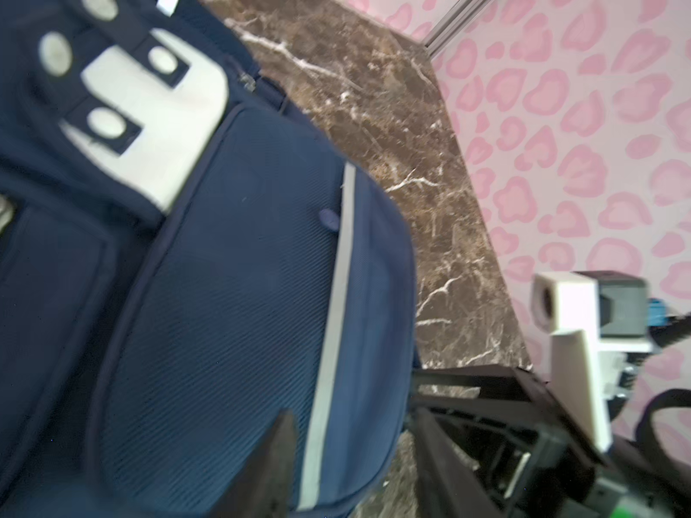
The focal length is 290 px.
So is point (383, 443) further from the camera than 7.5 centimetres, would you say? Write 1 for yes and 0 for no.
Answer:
1
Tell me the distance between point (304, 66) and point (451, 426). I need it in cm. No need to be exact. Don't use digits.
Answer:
forty-one centimetres
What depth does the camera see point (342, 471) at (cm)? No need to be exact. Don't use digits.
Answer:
sixteen centimetres
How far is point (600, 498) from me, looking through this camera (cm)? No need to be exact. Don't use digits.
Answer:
thirteen centimetres
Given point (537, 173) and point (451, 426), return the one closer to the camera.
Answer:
point (451, 426)
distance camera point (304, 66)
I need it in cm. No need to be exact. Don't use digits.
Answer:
thirty-eight centimetres
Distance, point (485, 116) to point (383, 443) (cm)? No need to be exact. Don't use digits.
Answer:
sixty-five centimetres
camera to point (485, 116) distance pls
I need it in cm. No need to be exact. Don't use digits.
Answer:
sixty-one centimetres
